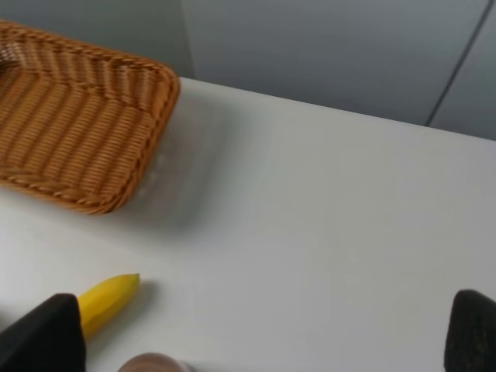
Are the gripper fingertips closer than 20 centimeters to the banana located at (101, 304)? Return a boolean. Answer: false
